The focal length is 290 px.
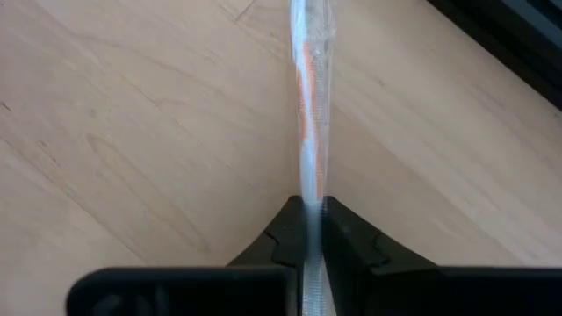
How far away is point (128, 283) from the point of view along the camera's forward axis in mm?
34

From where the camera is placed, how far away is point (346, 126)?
0.115 meters

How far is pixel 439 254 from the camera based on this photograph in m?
0.112

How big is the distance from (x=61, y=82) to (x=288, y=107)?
0.287ft

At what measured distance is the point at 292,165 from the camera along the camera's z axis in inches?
4.39

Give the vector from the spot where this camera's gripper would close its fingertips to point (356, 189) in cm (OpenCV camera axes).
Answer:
(1.9, -0.7, 0.3)

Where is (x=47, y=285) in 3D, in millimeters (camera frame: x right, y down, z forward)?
(-84, 45, 100)

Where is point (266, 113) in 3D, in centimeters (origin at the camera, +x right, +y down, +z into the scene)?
(-0.6, -1.8, 11.3)

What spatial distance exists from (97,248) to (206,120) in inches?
2.43

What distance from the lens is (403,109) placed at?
0.385ft

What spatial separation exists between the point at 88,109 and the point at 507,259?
177 mm

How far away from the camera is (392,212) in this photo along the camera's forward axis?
0.370 feet

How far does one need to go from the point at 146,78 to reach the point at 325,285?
103 millimetres

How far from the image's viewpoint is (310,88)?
0.377 feet

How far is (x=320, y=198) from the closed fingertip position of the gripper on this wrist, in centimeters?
0.5

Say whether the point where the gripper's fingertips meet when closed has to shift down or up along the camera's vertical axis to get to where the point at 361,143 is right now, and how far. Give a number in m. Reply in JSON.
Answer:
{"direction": "up", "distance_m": 0.025}

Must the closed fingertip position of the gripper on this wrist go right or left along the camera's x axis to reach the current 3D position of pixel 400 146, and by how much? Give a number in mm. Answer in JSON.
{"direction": "right", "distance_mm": 38}

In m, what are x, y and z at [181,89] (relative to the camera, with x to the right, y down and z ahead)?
(-0.040, -0.027, 0.111)

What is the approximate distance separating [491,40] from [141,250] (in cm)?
16.2

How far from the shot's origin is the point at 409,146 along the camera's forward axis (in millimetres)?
116

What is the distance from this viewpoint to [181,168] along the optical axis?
0.108 meters

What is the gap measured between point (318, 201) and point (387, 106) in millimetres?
49
